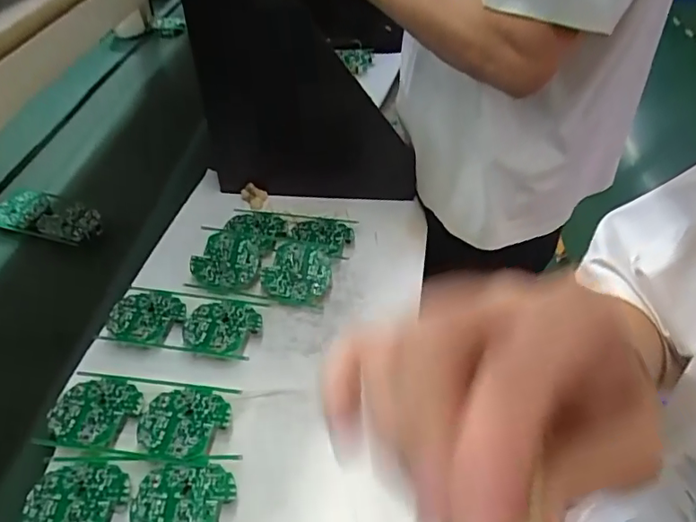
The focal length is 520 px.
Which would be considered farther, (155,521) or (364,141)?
(364,141)

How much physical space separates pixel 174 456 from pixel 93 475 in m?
0.080

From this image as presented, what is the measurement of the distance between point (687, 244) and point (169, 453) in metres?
0.504

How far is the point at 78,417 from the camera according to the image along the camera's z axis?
584 millimetres

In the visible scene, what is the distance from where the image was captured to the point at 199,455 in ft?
1.792

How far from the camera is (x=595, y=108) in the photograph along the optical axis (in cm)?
65.8

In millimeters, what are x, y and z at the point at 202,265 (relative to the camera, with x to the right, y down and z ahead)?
(-211, 6, 753)

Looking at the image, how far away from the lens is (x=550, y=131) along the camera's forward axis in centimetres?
64.8

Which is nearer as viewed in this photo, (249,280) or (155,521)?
(155,521)

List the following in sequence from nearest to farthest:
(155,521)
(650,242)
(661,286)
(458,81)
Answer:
(661,286), (650,242), (155,521), (458,81)

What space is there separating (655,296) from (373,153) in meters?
0.787

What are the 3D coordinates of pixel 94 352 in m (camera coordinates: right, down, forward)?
(-0.326, 0.117, 0.668)

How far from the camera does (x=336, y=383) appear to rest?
0.515 ft

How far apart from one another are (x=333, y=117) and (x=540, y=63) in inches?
14.62

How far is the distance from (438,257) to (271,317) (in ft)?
0.898

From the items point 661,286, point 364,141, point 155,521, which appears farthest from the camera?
point 364,141

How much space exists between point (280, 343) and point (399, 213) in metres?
0.325

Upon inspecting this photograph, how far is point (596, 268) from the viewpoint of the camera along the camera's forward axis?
338mm

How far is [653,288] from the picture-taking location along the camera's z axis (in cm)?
30.2

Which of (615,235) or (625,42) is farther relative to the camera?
(625,42)

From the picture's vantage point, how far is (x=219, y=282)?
0.741 metres

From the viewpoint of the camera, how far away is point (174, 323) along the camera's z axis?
688mm

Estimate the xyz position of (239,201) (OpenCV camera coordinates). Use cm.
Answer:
(-18.7, -10.3, 90.1)
